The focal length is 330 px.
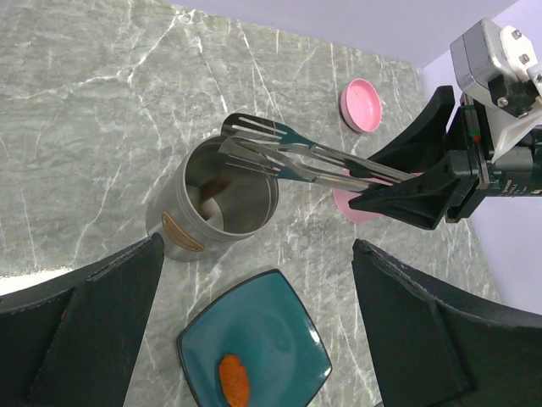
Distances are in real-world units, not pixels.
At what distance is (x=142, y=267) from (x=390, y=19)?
2.656 feet

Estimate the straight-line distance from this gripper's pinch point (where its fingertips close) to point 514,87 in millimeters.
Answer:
172

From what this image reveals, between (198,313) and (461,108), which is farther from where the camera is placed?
(198,313)

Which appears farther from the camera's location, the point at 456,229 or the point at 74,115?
the point at 456,229

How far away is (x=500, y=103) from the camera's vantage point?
193 mm

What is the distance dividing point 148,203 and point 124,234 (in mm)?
50

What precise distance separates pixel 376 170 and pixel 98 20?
1.456ft

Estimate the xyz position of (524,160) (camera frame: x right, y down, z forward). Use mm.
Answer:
(186, -33, 239)

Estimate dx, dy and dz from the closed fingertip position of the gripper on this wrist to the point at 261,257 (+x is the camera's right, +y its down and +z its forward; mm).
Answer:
(-7, 59, 343)

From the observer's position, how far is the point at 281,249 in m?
0.514

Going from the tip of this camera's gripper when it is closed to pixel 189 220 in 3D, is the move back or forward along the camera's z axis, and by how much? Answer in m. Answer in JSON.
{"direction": "forward", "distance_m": 0.161}

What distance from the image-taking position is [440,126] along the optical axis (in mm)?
269

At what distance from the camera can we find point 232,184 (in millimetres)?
406

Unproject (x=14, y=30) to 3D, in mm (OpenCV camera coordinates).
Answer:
(-314, -215, 405)

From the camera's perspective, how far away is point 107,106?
0.437 metres

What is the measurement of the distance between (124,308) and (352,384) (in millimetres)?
498

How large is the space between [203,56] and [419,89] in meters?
0.637

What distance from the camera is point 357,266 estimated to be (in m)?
0.140

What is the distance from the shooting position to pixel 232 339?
1.373 feet

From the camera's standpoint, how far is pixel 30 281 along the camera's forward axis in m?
0.341

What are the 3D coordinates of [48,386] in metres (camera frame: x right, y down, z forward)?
(-0.051, 0.041, 0.075)

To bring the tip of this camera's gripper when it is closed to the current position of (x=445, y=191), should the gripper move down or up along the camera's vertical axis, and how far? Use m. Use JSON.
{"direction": "up", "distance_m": 0.029}

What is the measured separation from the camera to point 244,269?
1.550 ft

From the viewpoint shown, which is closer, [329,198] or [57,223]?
[57,223]

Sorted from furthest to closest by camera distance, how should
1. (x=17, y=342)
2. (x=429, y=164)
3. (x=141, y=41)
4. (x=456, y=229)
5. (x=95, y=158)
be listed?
(x=456, y=229)
(x=141, y=41)
(x=95, y=158)
(x=429, y=164)
(x=17, y=342)

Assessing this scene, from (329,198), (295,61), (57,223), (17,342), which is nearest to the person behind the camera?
(17,342)

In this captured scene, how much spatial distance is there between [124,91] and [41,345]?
0.453m
